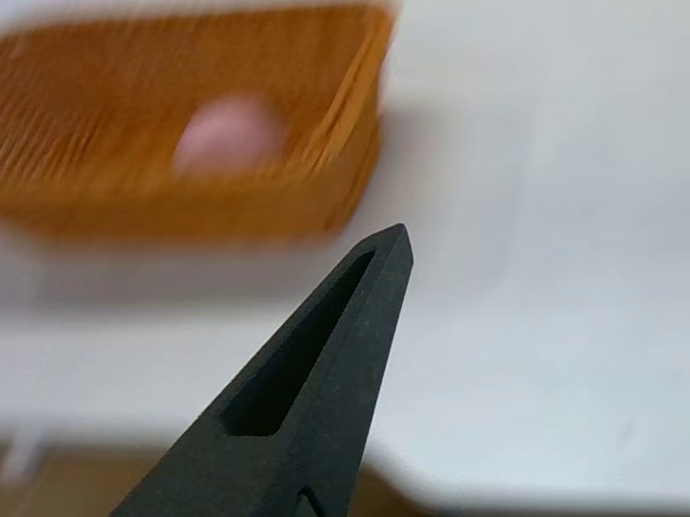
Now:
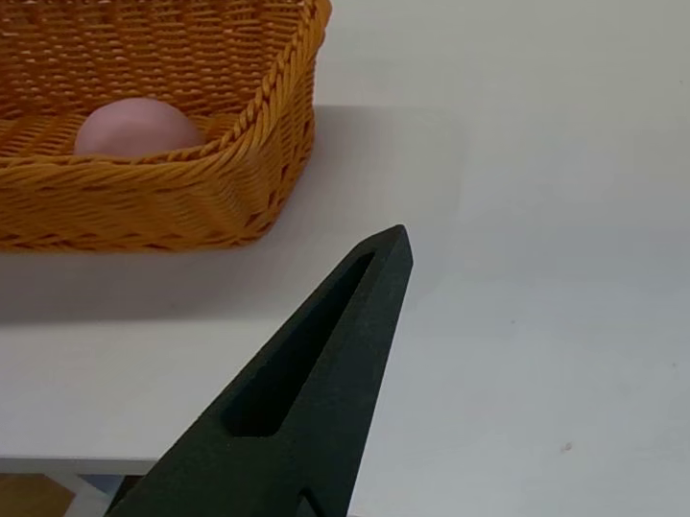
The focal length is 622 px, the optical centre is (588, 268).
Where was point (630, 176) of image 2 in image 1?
[680, 170]
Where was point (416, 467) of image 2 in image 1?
[484, 451]
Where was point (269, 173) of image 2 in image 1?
[342, 180]
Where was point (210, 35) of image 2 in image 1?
[284, 52]
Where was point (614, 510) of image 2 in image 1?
[667, 493]
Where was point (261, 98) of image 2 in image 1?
[332, 117]
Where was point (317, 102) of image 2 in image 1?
[386, 100]
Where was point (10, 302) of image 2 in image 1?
[128, 303]
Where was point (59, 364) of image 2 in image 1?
[172, 358]
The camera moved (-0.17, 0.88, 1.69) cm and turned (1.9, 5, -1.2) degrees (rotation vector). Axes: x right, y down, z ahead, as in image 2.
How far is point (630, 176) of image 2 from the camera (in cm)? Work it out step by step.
Same point in image 1: (680, 170)
Lens distortion: small
Corrected for the turn = (680, 170) rotated by (-1.9, -5, 1.2) degrees = (627, 193)
Shift in y = 193 - 176 = 17 px
Pixels from centre = 193 - 268 = -75 px
Depth = (focal length · move down - pixels from centre · move ahead) / shift = (622 · 0.88 - (-75) · 1.69) / 17 = (547.36 - (-126.75)) / 17 = 674.11 / 17 = 39.7 cm
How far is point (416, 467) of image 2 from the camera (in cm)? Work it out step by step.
Same point in image 1: (484, 451)
Lens distortion: small
Corrected for the turn = (484, 451) rotated by (-1.9, -5, 1.2) degrees = (422, 475)
Shift in y = 475 - 467 = 8 px, too small to triangulate
Estimated depth ≈ 25.9 cm
